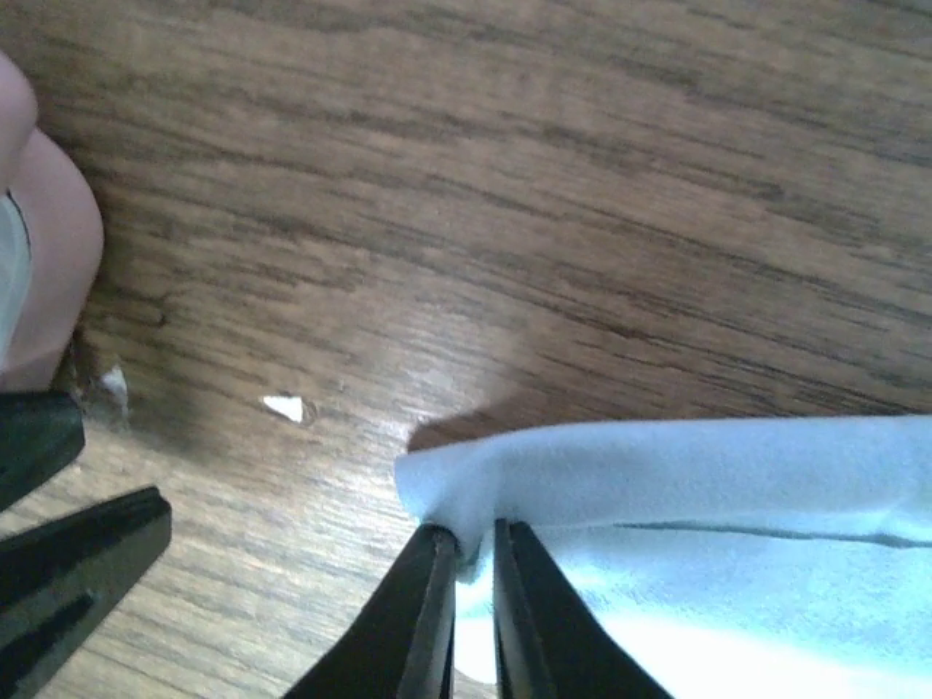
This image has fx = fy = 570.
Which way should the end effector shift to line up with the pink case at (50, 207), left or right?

left

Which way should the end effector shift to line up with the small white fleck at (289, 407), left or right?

left

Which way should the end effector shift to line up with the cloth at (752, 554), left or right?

right

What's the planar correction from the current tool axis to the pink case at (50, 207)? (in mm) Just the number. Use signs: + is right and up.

(-67, 54)

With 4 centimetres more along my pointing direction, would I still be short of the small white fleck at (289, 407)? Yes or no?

No.

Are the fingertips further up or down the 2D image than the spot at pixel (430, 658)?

Up.

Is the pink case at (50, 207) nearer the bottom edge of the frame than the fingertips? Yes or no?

No.

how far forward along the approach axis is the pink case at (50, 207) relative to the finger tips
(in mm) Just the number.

17

